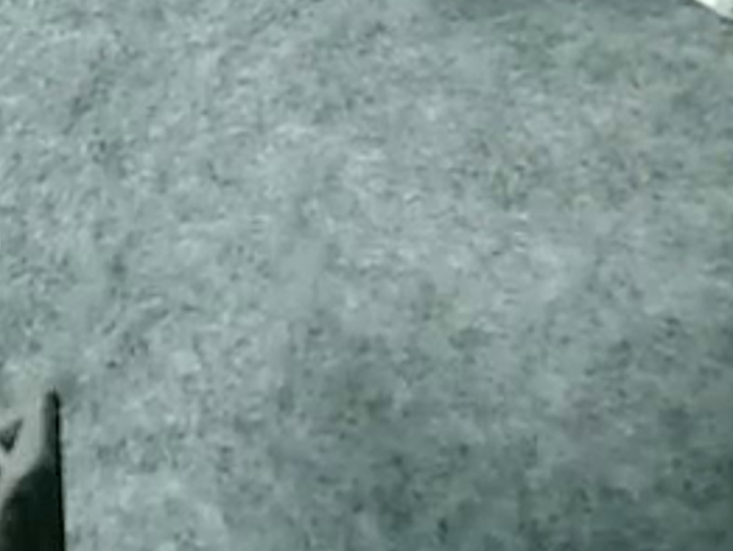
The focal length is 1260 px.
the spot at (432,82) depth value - 0.177 metres.
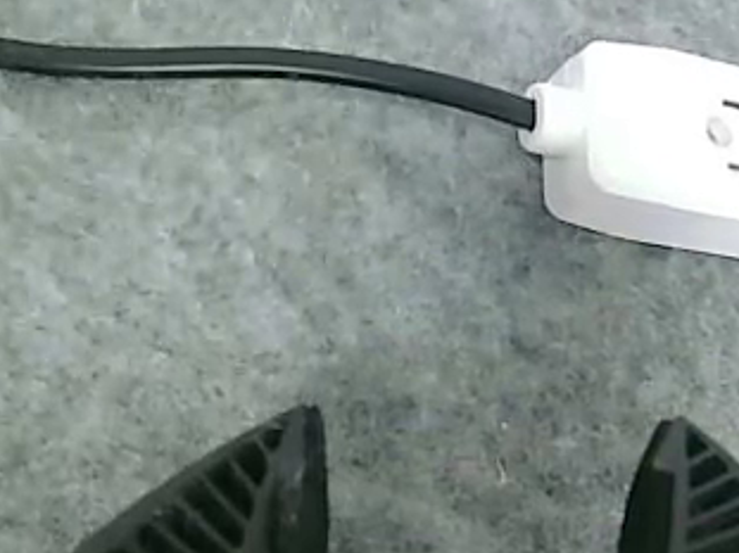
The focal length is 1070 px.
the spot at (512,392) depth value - 0.177 metres.
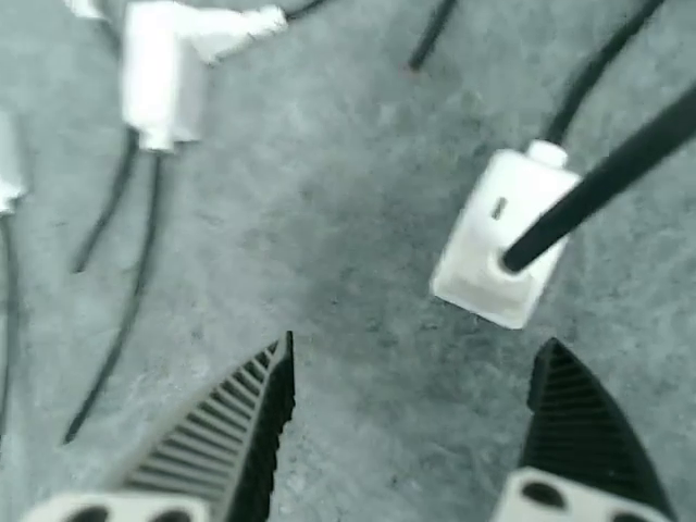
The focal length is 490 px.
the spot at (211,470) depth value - 0.084 metres.
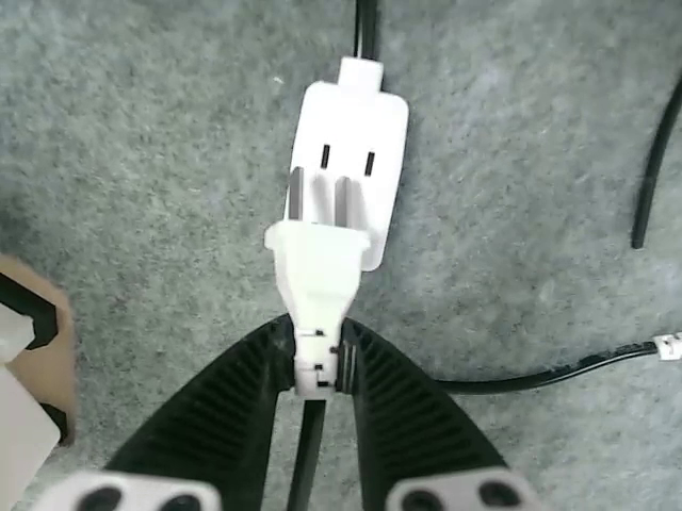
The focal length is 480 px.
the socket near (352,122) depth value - 0.125 metres.
